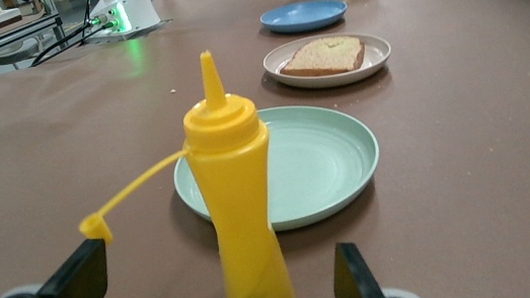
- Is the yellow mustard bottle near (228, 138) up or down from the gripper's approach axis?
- Up
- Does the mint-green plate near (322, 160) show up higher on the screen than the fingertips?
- Yes
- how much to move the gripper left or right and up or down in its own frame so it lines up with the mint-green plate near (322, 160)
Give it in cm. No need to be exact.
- Right: 9 centimetres, then down: 2 centimetres
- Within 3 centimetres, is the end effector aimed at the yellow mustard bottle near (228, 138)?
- No
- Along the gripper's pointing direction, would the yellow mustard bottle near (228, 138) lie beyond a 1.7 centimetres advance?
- Yes
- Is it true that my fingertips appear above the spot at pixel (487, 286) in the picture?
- Yes
